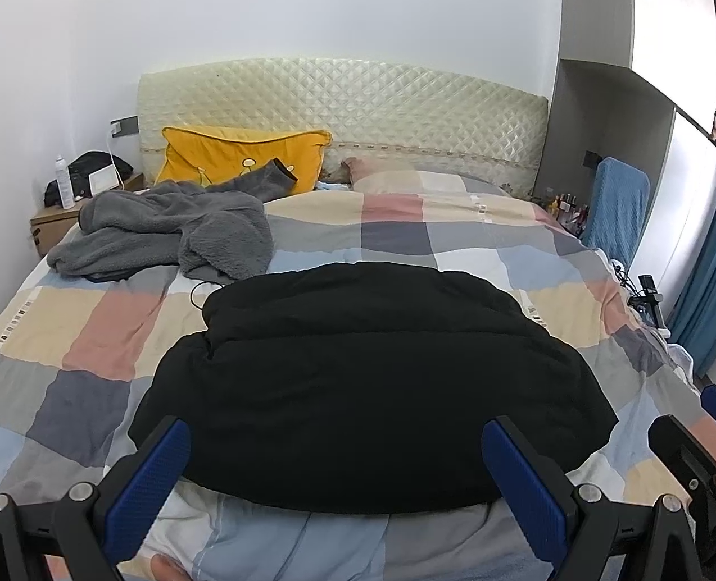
camera to the black coat near (367, 393) distance pls
Round it.
0.29 m
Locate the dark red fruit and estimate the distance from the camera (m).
not in view
Find a small bedside table. Give the pixel, then the depth in m.
(53, 224), 0.95 m
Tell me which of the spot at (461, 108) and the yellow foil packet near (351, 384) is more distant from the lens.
can't see any yellow foil packet
At what distance from the camera does the blue towel appear? Round it.
1.05 m
Point to a yellow pillow, then give the depth in m.
(238, 154), 1.11 m
What's the straight distance from the spot at (312, 283) over to the spot at (291, 220)? Round it.
0.50 m
